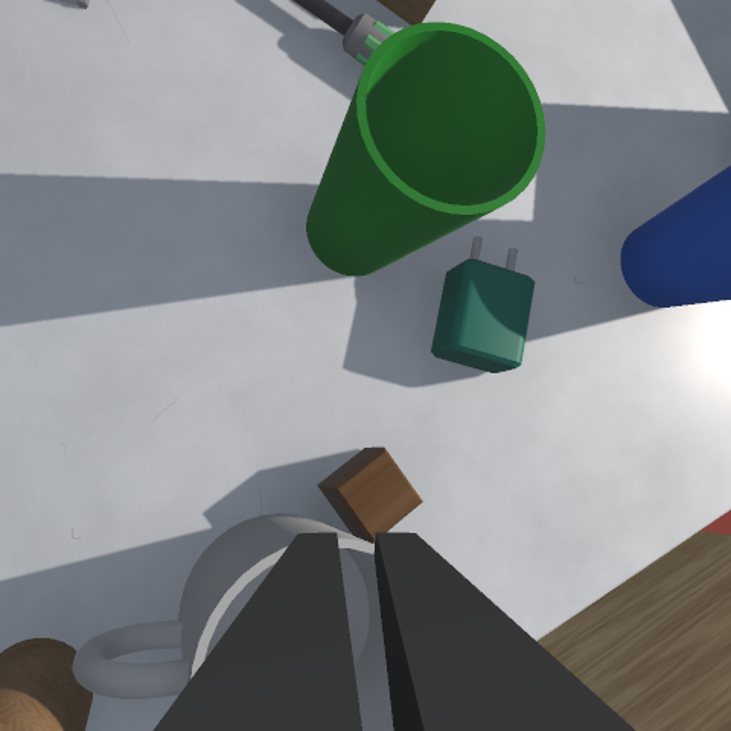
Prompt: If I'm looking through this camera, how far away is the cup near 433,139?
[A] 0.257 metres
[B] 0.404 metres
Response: [A] 0.257 metres

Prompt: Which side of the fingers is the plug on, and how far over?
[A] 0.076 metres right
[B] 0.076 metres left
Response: [A] 0.076 metres right

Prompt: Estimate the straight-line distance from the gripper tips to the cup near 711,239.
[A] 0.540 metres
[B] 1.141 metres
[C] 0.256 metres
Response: [C] 0.256 metres

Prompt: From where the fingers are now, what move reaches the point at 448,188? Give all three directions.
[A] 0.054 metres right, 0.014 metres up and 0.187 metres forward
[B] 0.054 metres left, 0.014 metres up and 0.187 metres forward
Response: [A] 0.054 metres right, 0.014 metres up and 0.187 metres forward

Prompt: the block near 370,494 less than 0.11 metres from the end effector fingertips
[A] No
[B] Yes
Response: [A] No

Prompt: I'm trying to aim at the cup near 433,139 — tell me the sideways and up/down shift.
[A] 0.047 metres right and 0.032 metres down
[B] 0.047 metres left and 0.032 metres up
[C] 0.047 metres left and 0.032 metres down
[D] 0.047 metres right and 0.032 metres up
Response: [D] 0.047 metres right and 0.032 metres up

